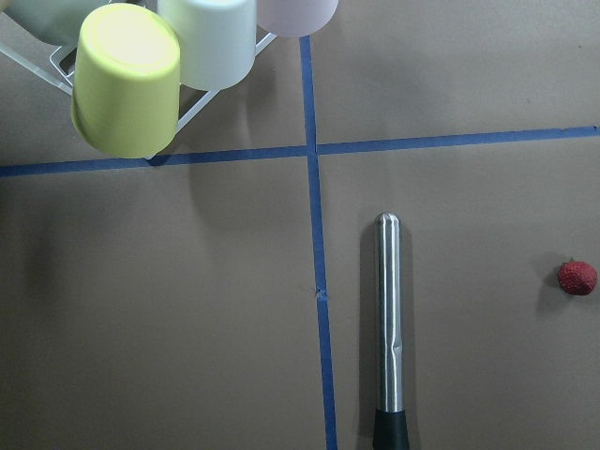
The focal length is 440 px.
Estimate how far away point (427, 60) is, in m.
0.408
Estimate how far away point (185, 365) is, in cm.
40.0
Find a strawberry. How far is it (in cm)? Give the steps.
Location: (577, 277)
Edges: (577, 261), (577, 294)
Apparent span = 294 − 261 = 33 px
True span ≈ 2.9 cm
Distance = focal length × true span ÷ apparent span = 440 × 2.9 ÷ 33 = 38.7 cm
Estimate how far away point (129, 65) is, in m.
0.254
